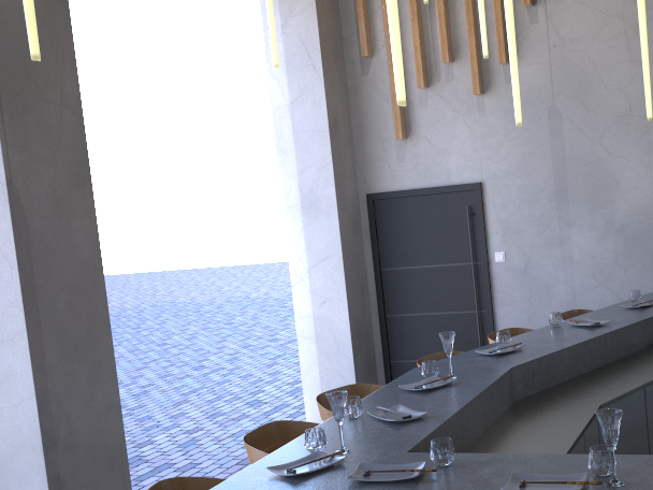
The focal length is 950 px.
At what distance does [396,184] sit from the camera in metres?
7.99

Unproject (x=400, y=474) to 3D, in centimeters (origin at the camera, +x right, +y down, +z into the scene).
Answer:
(25, 77, 316)

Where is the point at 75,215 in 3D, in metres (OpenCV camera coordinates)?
(-1.27, -0.15, 4.97)

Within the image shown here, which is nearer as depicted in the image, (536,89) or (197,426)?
(536,89)

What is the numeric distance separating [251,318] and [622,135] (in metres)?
11.8

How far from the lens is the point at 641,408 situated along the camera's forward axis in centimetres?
486

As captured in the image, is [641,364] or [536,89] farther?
[536,89]

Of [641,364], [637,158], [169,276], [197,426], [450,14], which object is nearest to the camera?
[641,364]

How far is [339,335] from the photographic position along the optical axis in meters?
7.85

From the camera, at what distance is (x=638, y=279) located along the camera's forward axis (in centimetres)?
719

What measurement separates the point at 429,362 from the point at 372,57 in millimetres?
3928

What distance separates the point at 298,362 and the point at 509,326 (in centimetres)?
533

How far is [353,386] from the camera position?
5102mm

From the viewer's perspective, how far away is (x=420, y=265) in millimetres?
7959

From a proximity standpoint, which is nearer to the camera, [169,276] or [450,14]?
[450,14]

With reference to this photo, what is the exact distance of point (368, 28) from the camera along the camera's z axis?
7950 millimetres

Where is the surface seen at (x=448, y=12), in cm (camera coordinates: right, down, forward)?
(98, -186, 767)

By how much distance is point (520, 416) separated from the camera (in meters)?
4.48

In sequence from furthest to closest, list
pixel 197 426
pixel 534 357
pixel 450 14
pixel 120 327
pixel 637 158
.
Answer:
pixel 120 327 > pixel 197 426 > pixel 450 14 > pixel 637 158 > pixel 534 357

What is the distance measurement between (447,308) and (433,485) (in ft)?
16.2

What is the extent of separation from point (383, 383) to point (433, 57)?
2.78 m

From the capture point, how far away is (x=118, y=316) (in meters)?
21.4

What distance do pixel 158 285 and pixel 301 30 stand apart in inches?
895
